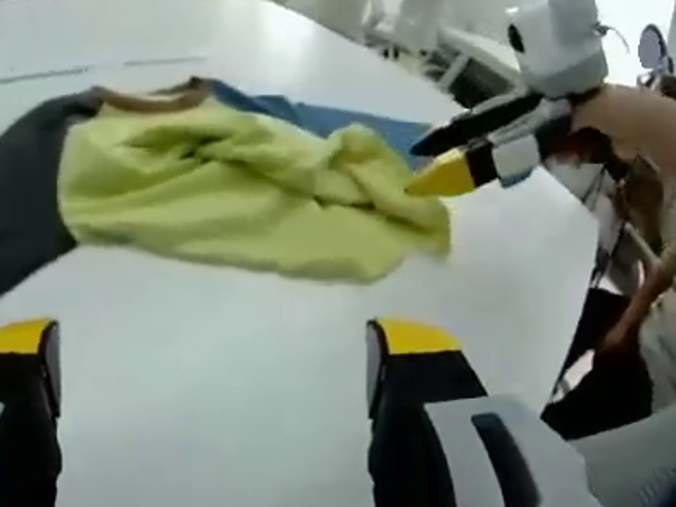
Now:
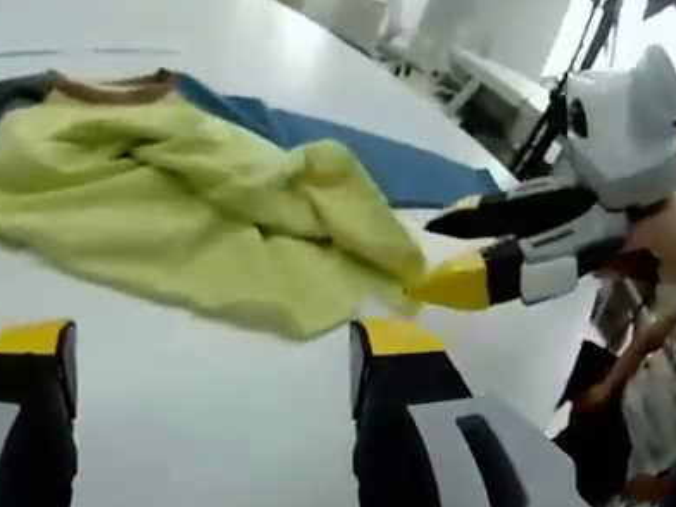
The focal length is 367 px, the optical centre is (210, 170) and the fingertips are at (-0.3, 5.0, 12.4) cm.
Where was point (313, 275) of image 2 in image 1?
[366, 233]
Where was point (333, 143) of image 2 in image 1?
[360, 127]
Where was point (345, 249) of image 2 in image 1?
[386, 211]
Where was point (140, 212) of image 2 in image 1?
[221, 198]
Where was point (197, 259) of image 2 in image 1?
[276, 230]
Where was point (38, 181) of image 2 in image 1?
[125, 183]
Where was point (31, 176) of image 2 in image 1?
[118, 179]
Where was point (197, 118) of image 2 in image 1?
[252, 115]
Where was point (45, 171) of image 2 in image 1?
[129, 173]
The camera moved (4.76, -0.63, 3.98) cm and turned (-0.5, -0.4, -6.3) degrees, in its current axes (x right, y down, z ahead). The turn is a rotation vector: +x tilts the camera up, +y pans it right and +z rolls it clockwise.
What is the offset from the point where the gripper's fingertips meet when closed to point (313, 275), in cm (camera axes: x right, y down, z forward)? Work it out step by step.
Same point in image 1: (366, 233)
Lens distortion: too large to triangulate
Estimated depth ≈ 20.7 cm
Right of the camera ≈ 6.2 cm
Down from the camera ≈ 6.2 cm
Offset = (right, down, depth) - fingertips = (6.2, 6.2, 20.7) - (-0.3, 5.0, 12.4) = (6.5, 1.2, 8.3) cm
Would closing now pinch that exact spot? no
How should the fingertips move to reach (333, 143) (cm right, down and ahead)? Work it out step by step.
Same point in image 1: (360, 127)
Lens distortion: too large to triangulate
Estimated depth ≈ 24.6 cm
Right of the camera ≈ 8.6 cm
Down from the camera ≈ -1.8 cm
Offset = (right, down, depth) - fingertips = (8.6, -1.8, 24.6) - (-0.3, 5.0, 12.4) = (8.9, -6.8, 12.2) cm
Would closing now pinch that exact spot? no
